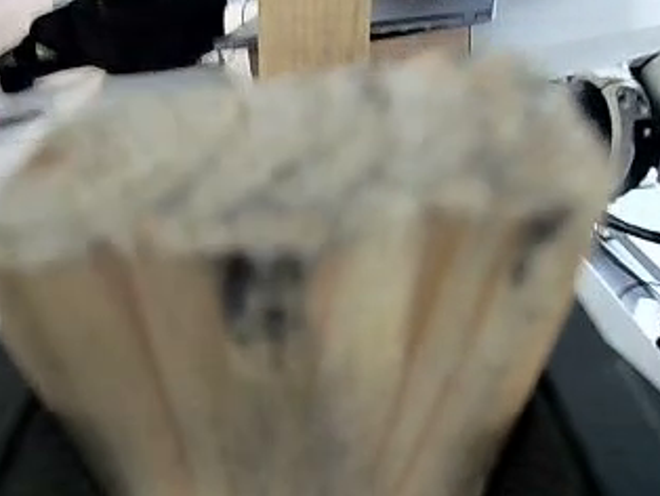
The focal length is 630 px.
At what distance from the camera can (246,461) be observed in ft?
0.213

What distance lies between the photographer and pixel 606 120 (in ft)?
1.281

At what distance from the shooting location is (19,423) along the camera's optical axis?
0.057m

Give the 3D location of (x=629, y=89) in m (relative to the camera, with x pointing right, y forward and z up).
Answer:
(0.172, 0.398, 0.093)

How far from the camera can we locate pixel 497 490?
0.071m

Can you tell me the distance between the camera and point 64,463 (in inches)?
2.45

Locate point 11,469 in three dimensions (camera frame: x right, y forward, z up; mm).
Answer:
(-29, 55, -20)

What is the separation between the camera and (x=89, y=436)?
0.208 ft

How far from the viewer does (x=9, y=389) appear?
60mm

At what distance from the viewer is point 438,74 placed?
70 millimetres

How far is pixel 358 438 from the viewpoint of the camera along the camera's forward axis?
0.063 metres
